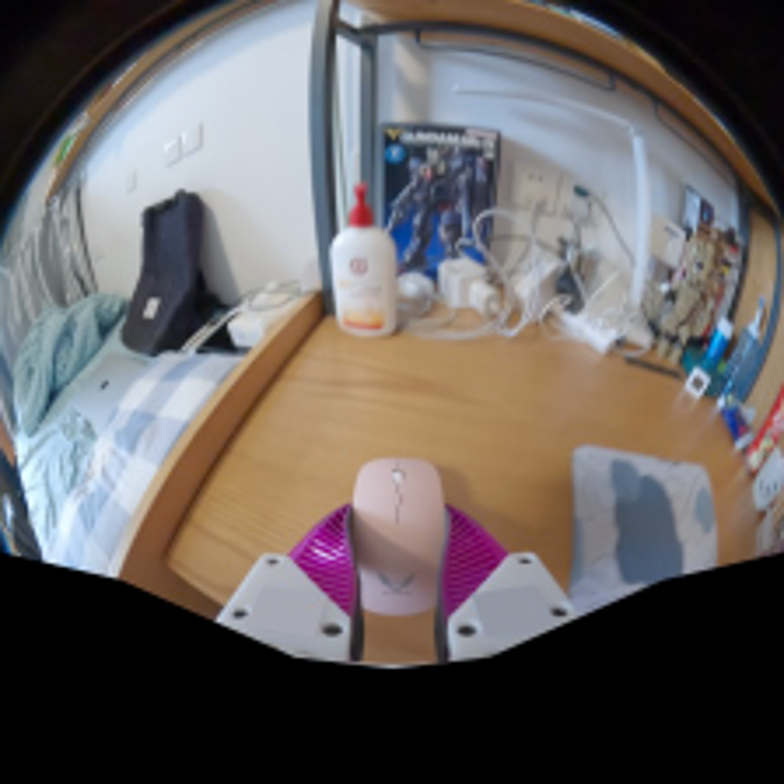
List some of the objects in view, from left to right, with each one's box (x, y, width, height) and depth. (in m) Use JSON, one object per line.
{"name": "black bag", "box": [122, 189, 84, 168], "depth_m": 0.640}
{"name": "white pump bottle", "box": [329, 182, 70, 154], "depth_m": 0.339}
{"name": "Gundam model box", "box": [382, 122, 118, 154], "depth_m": 0.405}
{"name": "robot model figure", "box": [388, 147, 102, 126], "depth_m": 0.415}
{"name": "white charger", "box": [438, 256, 62, 62], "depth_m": 0.455}
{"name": "white cable", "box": [472, 203, 70, 133], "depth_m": 0.436}
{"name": "white cable", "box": [497, 203, 45, 133], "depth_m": 0.415}
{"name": "white power strip", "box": [560, 312, 60, 42], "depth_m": 0.410}

